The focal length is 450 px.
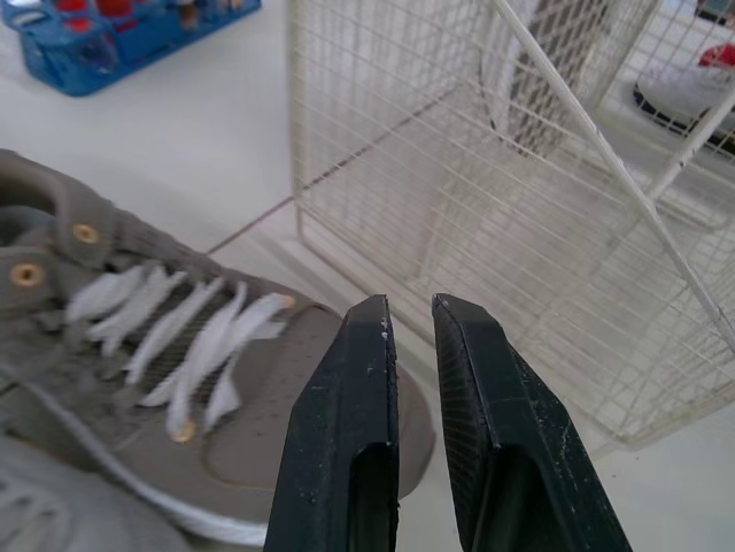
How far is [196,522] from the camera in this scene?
0.547 ft

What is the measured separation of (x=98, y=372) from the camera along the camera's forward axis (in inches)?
6.29

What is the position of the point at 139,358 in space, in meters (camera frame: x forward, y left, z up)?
(0.160, 0.081, -0.029)

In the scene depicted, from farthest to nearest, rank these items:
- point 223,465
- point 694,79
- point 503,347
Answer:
point 694,79
point 223,465
point 503,347

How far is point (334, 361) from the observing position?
0.072 m

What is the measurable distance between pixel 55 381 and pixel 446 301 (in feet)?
0.487

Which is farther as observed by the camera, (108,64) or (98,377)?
(108,64)

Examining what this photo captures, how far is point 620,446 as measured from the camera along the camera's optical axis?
0.212m

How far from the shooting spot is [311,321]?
0.191 metres

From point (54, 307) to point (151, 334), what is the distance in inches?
1.42

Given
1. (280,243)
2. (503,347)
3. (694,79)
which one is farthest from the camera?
(694,79)

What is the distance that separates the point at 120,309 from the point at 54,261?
3.0cm

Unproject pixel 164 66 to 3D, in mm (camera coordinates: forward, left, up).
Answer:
(406, 185, 189)

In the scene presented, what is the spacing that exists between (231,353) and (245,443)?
3.3 cm

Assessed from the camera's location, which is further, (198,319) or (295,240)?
(295,240)

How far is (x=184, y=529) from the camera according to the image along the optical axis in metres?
0.171

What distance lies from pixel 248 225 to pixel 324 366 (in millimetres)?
237

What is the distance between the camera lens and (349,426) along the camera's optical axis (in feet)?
0.199

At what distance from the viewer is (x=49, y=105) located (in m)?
0.349

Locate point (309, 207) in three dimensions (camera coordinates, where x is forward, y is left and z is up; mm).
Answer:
(307, 40, 46)

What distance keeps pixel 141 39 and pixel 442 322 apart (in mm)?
423

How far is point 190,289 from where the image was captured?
0.180 meters

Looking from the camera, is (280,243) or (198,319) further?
(280,243)
